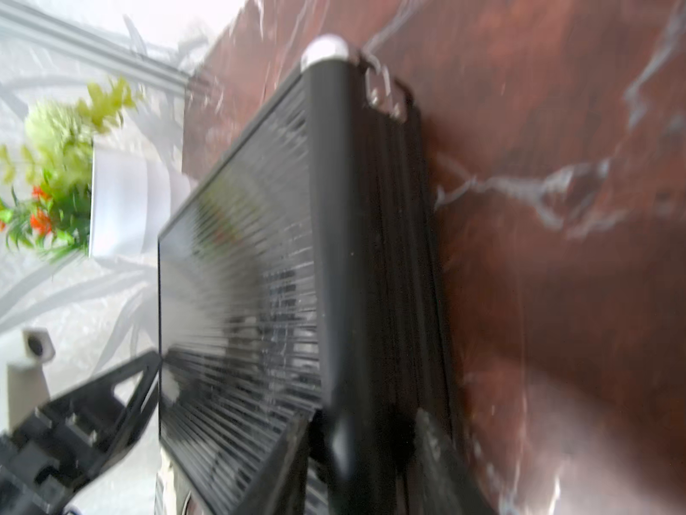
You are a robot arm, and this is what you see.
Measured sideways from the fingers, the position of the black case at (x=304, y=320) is 2.0 cm left.
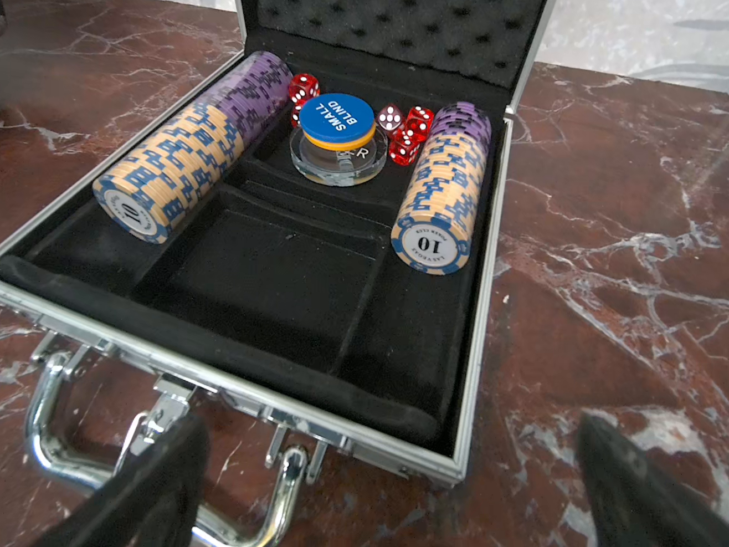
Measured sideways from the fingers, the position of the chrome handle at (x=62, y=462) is 11.7 cm left.
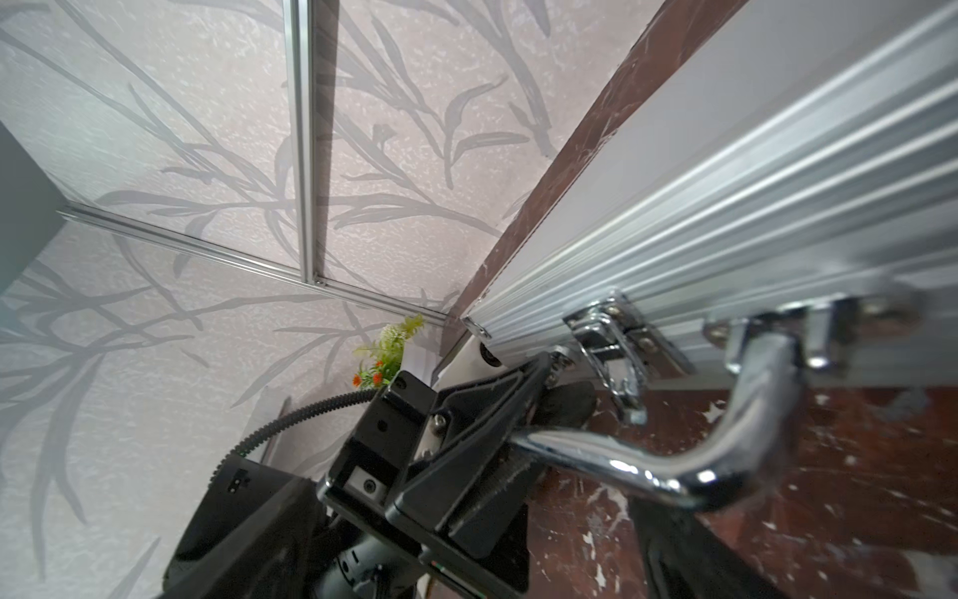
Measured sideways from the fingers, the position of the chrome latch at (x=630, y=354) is 5.3 cm right.
